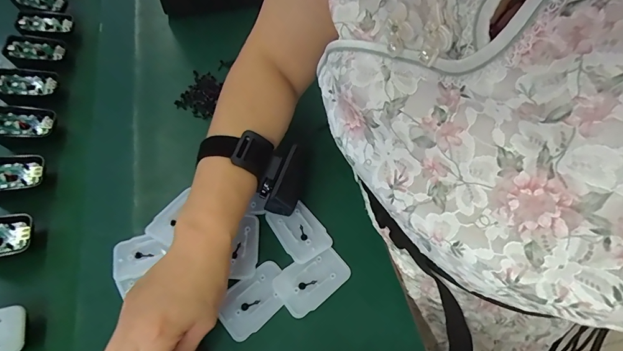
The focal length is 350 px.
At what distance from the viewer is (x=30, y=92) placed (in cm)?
42.8

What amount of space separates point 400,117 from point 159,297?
8.02 inches

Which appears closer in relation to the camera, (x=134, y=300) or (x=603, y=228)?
(x=603, y=228)

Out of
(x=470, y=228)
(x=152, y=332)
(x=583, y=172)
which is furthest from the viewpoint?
(x=152, y=332)

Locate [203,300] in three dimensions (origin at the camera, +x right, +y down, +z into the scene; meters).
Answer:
(-0.081, 0.093, 0.256)

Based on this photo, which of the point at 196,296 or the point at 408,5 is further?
the point at 196,296

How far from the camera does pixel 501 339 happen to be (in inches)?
13.84

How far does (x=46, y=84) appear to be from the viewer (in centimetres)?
43.7

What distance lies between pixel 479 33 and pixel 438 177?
0.255ft

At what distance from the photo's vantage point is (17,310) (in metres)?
0.295

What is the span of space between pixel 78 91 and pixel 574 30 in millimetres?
538

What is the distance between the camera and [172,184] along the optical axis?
1.251 feet

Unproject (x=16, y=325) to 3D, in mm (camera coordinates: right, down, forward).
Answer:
(-250, 127, 288)

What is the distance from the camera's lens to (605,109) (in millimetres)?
137

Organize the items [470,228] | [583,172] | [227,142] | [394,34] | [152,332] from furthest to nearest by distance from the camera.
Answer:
[227,142] → [152,332] → [394,34] → [470,228] → [583,172]

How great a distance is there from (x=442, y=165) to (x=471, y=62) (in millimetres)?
57

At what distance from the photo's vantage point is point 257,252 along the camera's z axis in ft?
1.122

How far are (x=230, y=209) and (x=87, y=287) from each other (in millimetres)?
189

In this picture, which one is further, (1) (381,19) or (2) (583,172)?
(1) (381,19)

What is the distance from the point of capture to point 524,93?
0.154 meters

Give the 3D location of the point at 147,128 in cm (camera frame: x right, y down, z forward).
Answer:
(-20.2, -5.8, 42.6)

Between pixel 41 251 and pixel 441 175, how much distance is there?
39.0cm

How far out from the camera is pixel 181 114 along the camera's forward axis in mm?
444
